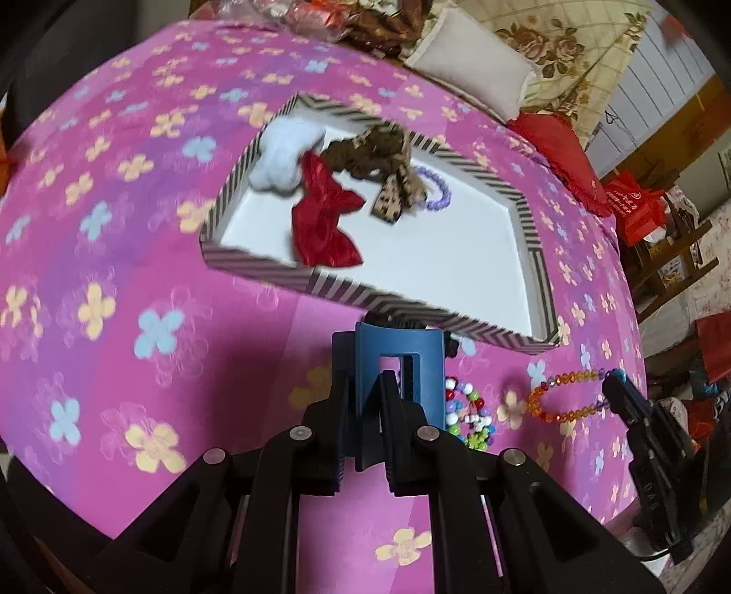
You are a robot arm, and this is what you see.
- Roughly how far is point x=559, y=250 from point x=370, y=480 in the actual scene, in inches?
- 18.0 inches
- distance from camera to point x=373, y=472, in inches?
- 6.7 inches
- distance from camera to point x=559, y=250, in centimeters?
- 39.5 centimeters
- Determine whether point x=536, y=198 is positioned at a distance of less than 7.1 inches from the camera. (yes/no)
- no
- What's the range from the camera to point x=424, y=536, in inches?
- 6.3 inches
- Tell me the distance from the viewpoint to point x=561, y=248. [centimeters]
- 40.3 centimeters
